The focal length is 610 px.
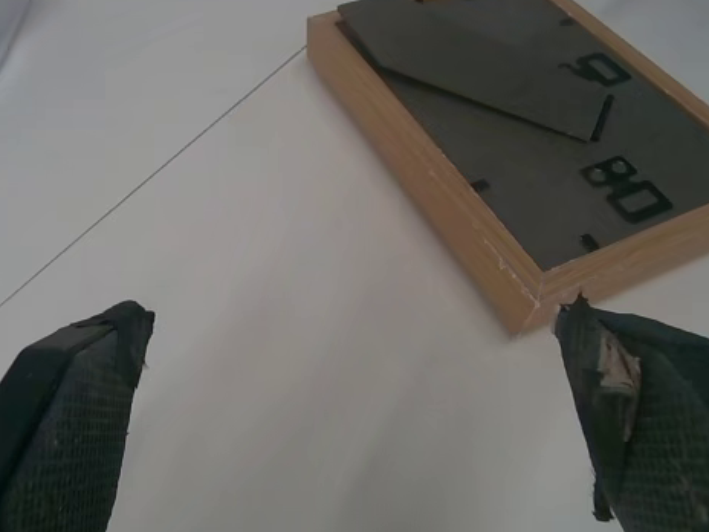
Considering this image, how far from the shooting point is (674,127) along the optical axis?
0.793ft

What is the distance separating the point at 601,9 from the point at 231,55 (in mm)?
199

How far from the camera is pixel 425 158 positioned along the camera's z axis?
224 millimetres

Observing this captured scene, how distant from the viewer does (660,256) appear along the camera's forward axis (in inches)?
8.50

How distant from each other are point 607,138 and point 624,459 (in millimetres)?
180

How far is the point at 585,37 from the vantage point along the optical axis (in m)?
0.274

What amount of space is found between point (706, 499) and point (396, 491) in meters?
0.123

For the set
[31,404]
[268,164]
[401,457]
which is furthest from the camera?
[268,164]

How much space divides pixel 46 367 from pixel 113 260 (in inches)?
6.42

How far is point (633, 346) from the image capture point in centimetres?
8.3

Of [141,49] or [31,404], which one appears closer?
[31,404]

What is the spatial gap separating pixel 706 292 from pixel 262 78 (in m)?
0.209

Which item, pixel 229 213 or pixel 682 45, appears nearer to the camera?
pixel 229 213

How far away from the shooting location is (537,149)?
23.0 centimetres

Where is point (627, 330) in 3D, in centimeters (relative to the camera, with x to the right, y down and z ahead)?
(3.7, 0.9, 8.6)

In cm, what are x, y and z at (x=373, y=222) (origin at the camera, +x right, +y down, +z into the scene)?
(0.7, -1.7, 24.1)

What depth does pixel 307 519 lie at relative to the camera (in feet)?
0.573

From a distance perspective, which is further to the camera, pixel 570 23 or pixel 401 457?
pixel 570 23

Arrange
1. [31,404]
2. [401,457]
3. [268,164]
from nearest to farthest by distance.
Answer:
[31,404], [401,457], [268,164]

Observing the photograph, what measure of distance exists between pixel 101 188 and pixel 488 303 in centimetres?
16.2

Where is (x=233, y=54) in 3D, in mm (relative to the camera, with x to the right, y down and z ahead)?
(-61, -107, 299)

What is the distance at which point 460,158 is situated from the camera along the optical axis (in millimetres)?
225

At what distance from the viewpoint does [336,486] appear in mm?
181
